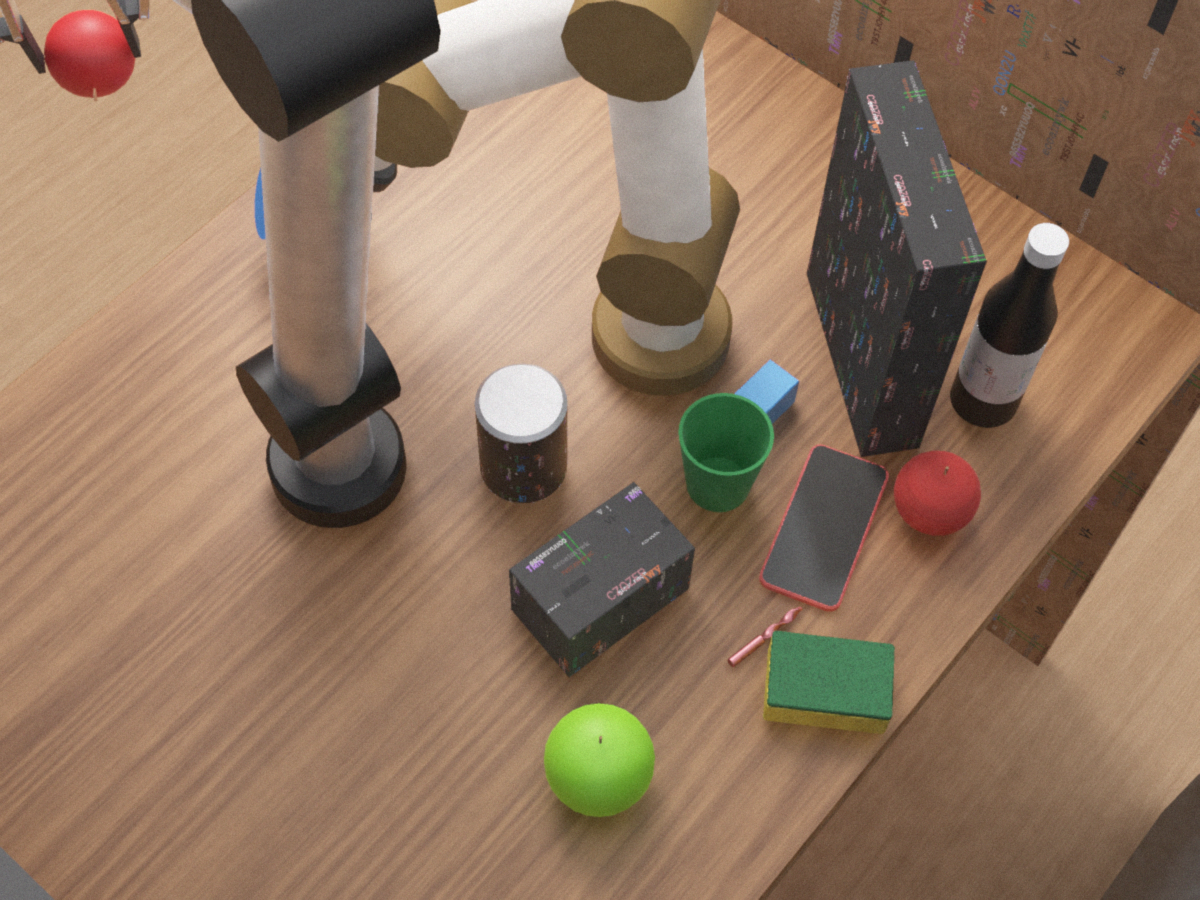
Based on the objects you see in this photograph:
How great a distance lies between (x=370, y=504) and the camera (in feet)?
4.639

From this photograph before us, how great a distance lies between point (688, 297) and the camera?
137.7 centimetres

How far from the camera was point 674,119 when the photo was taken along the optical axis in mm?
1236

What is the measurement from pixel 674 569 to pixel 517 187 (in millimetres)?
451

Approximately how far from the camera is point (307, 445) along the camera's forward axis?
130.7cm

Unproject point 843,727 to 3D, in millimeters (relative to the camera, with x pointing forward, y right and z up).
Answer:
(1348, 190, -217)

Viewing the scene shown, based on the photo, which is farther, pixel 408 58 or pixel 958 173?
pixel 958 173

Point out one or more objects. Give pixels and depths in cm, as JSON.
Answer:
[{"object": "sponge", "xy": [829, 682], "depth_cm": 133.4}]

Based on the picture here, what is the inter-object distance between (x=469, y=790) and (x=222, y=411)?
1.331 feet

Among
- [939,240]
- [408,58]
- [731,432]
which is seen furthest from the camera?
[731,432]

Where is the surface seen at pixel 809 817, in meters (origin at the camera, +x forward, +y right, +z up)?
(1.318, 0.160, -0.281)

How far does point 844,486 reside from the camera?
1453mm

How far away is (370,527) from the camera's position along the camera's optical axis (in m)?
1.434

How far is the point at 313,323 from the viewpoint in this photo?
45.56 inches

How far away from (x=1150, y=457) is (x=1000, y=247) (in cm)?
41.8

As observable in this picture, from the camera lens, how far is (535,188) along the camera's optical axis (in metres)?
1.614

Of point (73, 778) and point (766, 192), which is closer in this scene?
point (73, 778)

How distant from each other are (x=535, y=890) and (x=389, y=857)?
0.113 meters
